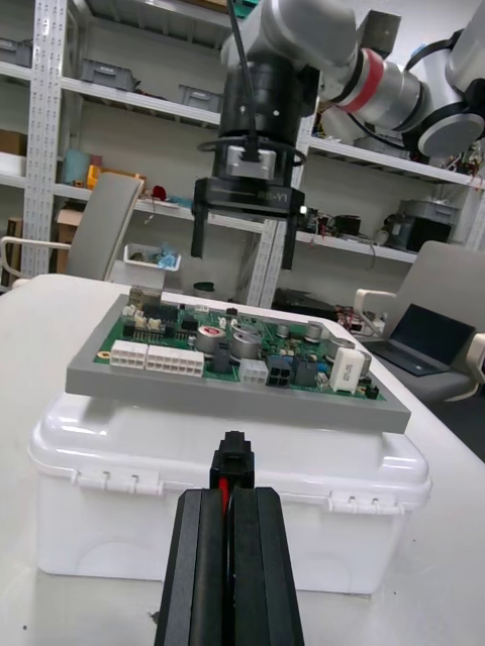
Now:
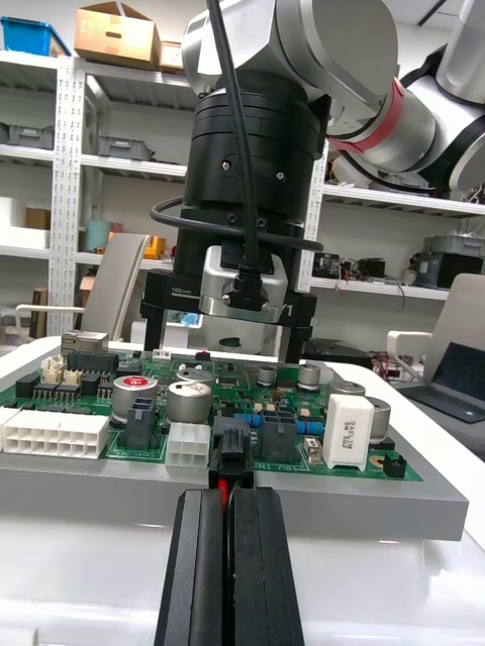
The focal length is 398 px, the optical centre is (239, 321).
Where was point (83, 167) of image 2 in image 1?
[63, 90]
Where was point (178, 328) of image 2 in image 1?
[155, 269]
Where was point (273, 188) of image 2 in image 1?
moved
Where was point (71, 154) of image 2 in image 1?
[51, 76]
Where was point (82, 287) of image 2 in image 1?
[59, 220]
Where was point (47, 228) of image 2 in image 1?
[23, 154]
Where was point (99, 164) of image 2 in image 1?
[81, 89]
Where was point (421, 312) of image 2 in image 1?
[388, 272]
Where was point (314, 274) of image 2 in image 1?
hidden
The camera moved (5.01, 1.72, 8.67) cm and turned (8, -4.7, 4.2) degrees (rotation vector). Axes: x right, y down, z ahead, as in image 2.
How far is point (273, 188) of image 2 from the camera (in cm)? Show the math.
In image 1: it moved, so can't triangulate
Depth by eye: about 25.1 cm
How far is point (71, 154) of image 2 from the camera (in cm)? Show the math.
In image 1: (51, 76)
Lens distortion: too large to triangulate
Depth by eye: about 221.4 cm
